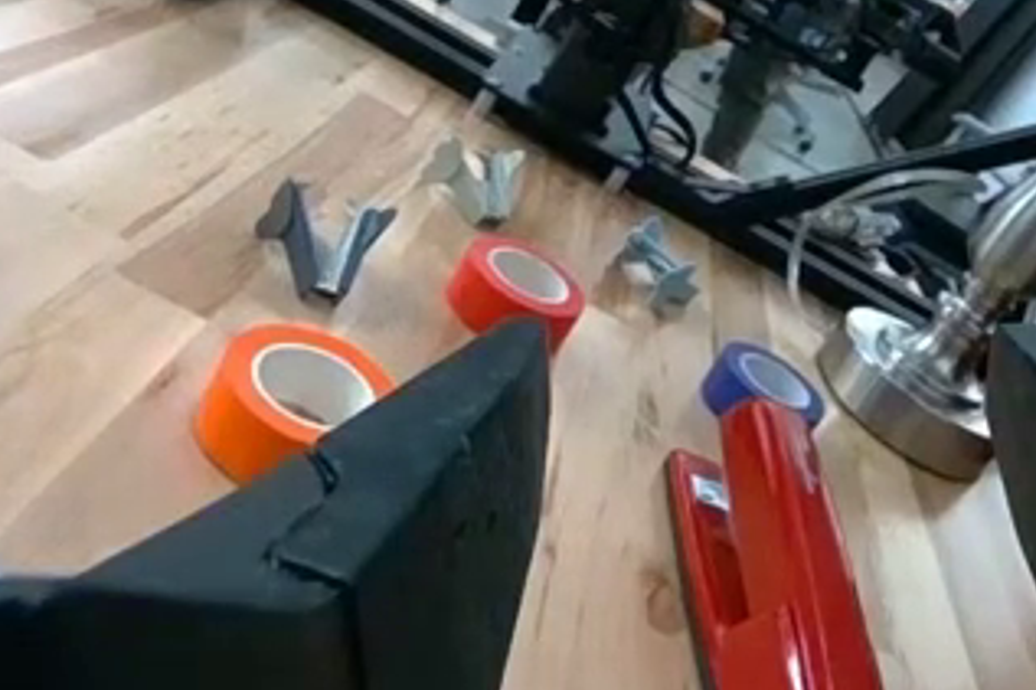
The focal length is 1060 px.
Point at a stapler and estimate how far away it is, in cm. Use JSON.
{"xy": [776, 583], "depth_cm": 37.6}
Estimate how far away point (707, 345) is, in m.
0.626
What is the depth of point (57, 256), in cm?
38.0
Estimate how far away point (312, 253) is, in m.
0.445
